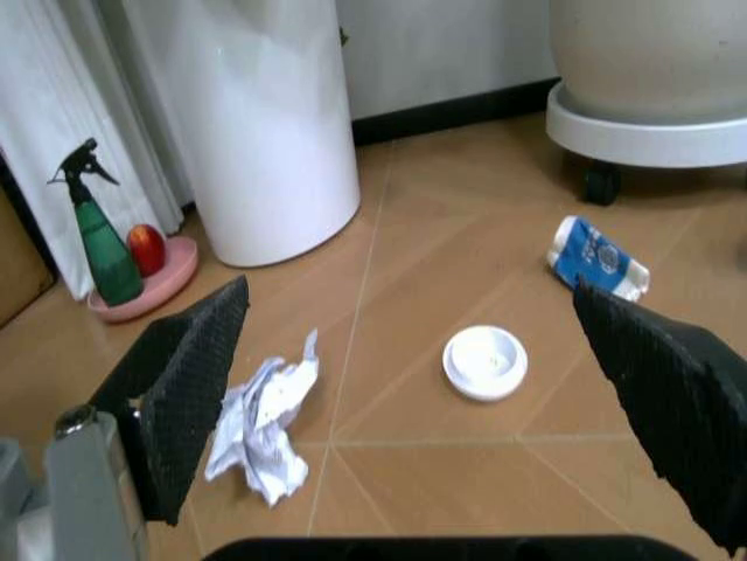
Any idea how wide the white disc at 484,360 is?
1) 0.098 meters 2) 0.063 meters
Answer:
1
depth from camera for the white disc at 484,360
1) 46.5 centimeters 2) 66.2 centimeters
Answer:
1
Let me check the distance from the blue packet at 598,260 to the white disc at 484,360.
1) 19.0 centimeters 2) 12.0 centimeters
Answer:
1
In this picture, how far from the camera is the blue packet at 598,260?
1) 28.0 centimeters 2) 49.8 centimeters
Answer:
2
